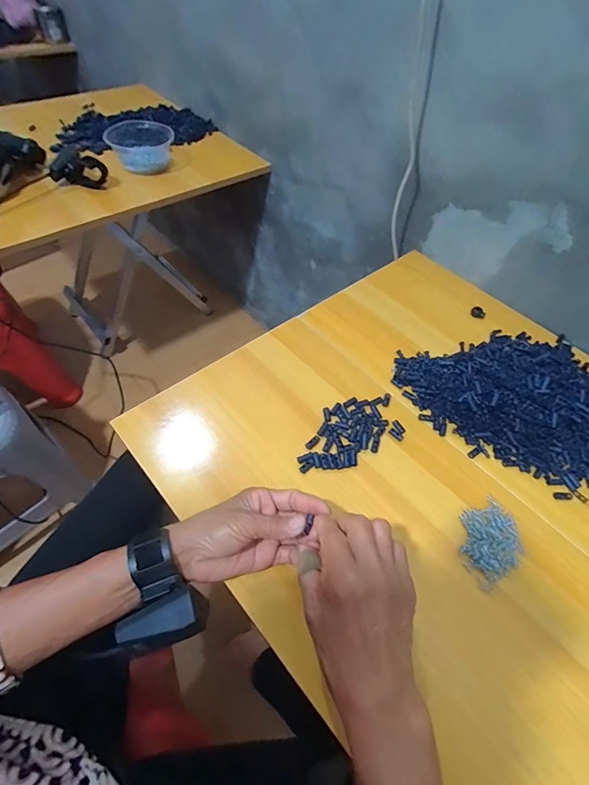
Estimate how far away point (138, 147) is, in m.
0.779
